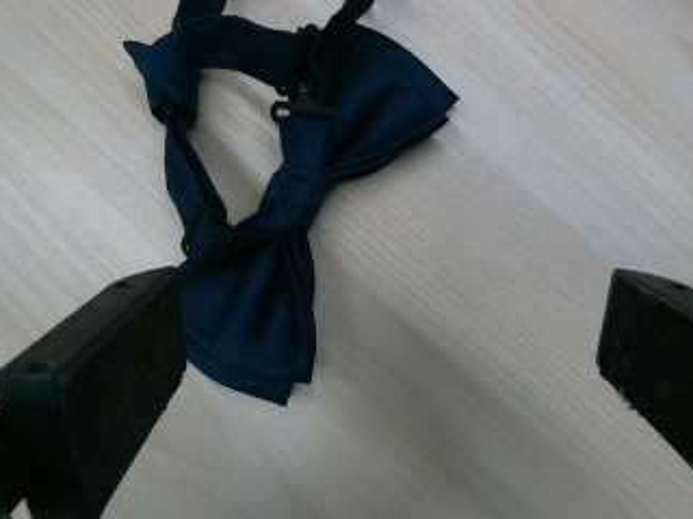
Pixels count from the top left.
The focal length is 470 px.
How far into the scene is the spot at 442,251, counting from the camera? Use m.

Around 0.150 meters.

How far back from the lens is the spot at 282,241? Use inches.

Around 5.4 inches.

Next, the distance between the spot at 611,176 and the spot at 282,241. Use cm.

Around 10.6 centimeters.

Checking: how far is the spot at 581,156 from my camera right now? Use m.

Around 0.149 meters.

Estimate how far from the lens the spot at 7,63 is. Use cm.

Around 16.3 centimeters.

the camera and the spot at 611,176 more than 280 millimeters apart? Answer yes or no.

No.

